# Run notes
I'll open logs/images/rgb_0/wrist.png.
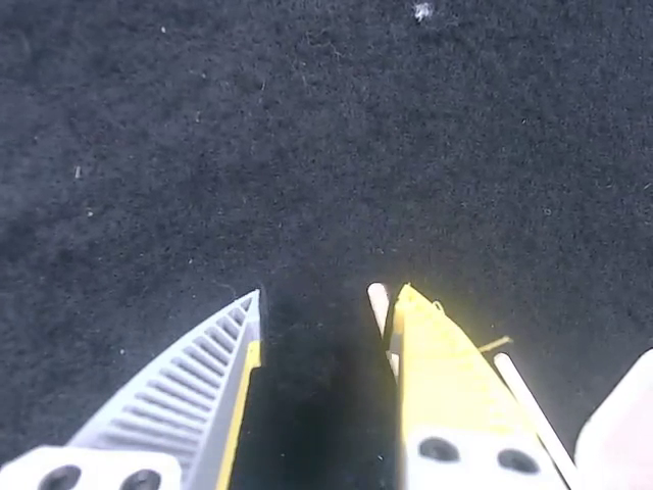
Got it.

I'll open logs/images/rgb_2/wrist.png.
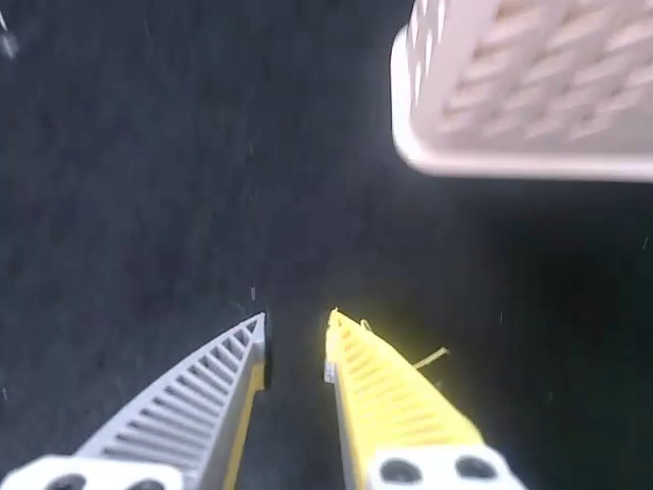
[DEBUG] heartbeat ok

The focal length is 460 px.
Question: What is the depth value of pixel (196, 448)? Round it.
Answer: Seen from the camera, pixel (196, 448) lies at a depth of 3 in.

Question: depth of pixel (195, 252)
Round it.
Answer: Along the camera's viewing axis, pixel (195, 252) is 7 in out.

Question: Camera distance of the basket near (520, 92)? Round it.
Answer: In this image, the depth of the basket near (520, 92) is roughly 6 in.

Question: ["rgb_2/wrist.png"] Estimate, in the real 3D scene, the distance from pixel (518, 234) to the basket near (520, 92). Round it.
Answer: As the crow flies, pixel (518, 234) to the basket near (520, 92) is 2 in.

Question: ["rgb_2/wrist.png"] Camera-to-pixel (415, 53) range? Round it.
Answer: Looking through the camera, pixel (415, 53) is about 7 in away.

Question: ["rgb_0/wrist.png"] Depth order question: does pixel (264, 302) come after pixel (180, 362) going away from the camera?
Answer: yes

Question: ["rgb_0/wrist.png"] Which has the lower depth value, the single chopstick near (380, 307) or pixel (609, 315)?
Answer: Measured from the camera, the closer of the single chopstick near (380, 307) and pixel (609, 315) is the single chopstick near (380, 307).

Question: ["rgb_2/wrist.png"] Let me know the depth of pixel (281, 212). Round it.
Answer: Pixel (281, 212) appears at a camera distance of 7 in.

